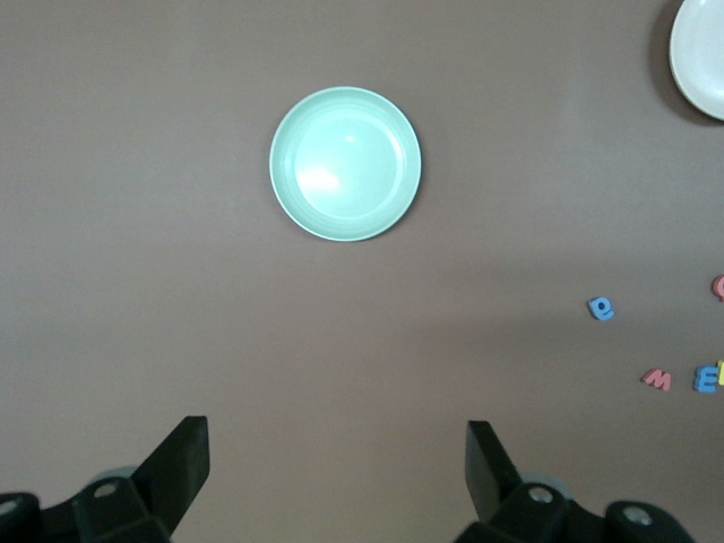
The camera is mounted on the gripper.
Q: Tell me if the spot at (539, 484) is nearer to the camera than 0.2 metres.
A: yes
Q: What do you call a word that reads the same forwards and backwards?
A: A palindrome
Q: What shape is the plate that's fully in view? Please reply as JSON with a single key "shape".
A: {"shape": "round"}
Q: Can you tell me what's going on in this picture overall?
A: A mint-green plate sits on a plain brownish-grey surface, with part of a white plate showing in the top right corner. A few small colourful letters are scattered on the right side. Two black gripper fingers reach in from the bottom edge.
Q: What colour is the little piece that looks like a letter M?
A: It is a pinkish red.
Q: What's the depth to the green plate seen at (345, 164)? Reply in plain English.
A: The range from the camera to the green plate seen at (345, 164) is 0.595 metres.
